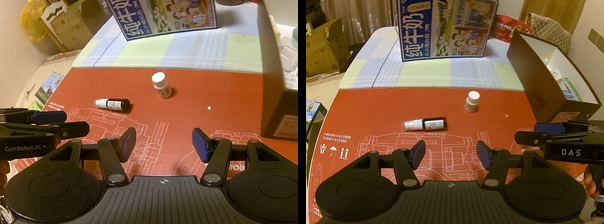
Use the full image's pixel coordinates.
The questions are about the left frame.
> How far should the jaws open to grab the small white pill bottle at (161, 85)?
1.0 in
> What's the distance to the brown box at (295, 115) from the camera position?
5.6 in
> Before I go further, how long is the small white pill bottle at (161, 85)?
2.1 in
